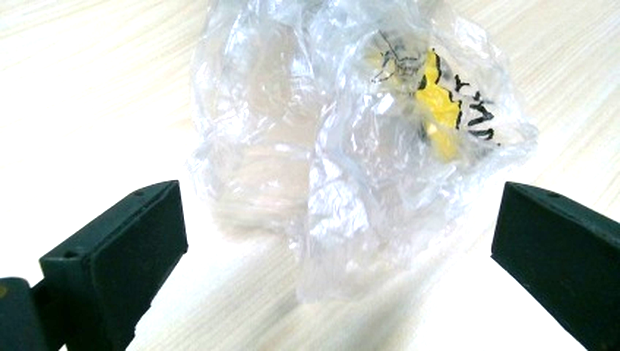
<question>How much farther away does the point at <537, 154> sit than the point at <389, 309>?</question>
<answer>4.3 centimetres.</answer>
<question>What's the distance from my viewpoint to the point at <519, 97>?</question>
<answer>19.2 centimetres.</answer>
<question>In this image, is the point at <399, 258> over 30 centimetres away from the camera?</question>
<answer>Nope.</answer>
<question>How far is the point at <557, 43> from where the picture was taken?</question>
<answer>22.2 centimetres.</answer>
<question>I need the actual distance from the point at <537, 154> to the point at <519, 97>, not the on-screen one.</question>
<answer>4.3 centimetres.</answer>
